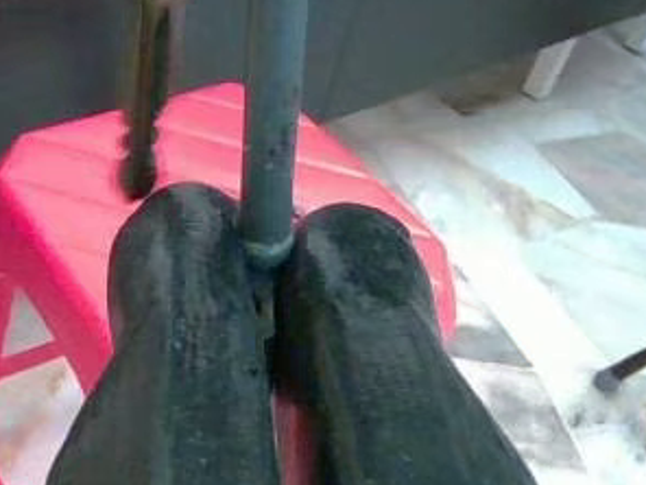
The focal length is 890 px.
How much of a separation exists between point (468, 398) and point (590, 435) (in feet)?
3.789

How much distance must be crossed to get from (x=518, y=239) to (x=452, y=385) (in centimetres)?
137.3

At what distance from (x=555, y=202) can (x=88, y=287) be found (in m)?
1.098

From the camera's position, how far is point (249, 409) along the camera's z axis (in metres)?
0.066

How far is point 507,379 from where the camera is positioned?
119.5 cm

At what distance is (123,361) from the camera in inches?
2.84

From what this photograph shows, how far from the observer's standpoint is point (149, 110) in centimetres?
12.1

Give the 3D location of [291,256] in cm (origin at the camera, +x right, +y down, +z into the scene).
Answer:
(-0.3, 0.1, 9.3)

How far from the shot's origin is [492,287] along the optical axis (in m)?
1.318

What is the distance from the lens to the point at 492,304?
1290mm

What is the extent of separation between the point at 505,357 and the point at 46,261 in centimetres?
79.2

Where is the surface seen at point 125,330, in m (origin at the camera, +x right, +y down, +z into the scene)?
(-0.017, 0.008, 0.077)

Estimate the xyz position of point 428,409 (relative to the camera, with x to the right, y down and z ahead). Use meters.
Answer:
(0.007, 0.012, 0.067)

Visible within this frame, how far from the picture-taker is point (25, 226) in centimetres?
57.5

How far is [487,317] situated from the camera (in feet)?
4.167

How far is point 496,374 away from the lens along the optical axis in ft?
3.927
